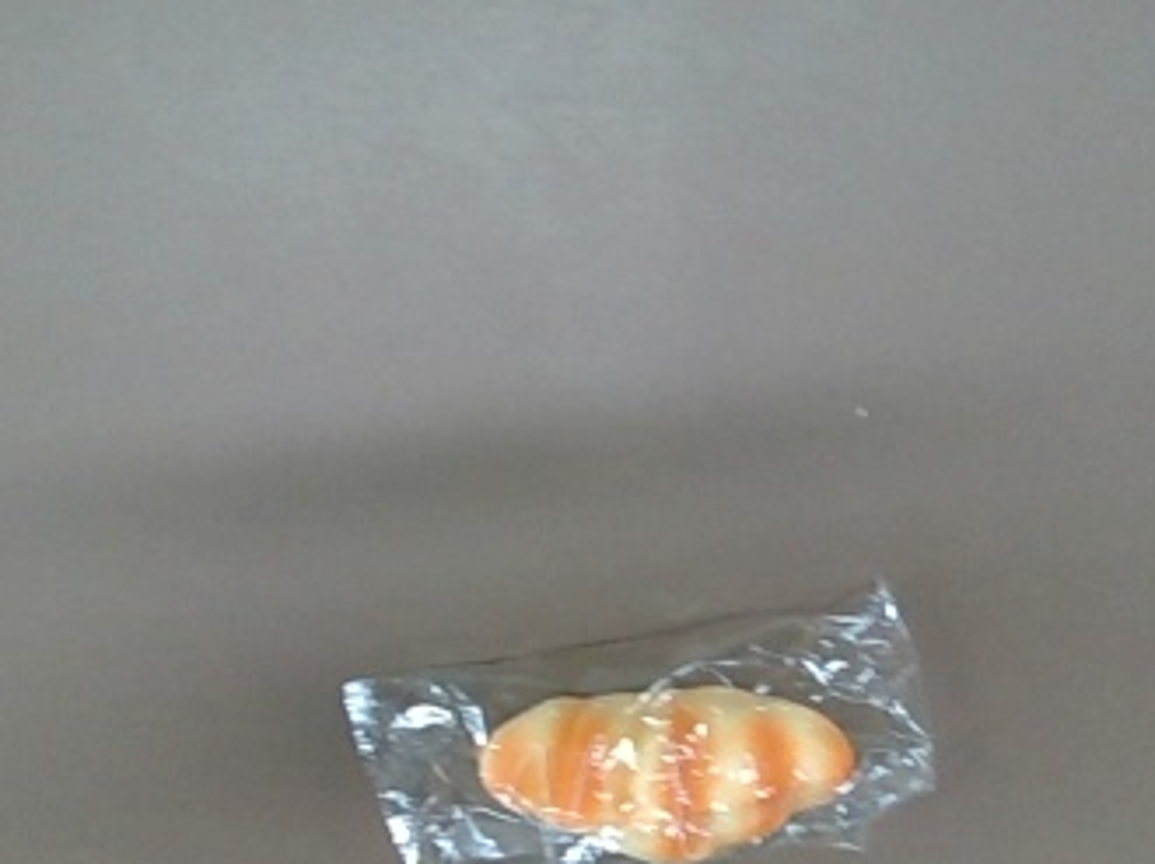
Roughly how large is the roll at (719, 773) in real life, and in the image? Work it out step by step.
Real size ≈ 13.0 cm
Edges: (489, 792), (855, 762)
Size in pixels = sqrt((855 - 489)^2 + (792 - 762)^2) = 367 px
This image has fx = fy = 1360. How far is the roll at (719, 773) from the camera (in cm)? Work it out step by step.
Distance = focal length * real size / size in pixels = 1360 * 13.0 / 367 = 48.2 cm
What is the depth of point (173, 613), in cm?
48.8
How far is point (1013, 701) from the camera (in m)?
0.501
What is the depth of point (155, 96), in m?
0.447
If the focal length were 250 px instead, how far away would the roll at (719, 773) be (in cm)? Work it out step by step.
Distance = focal length * real size / size in pixels = 250 * 13.0 / 367 = 8.9 cm
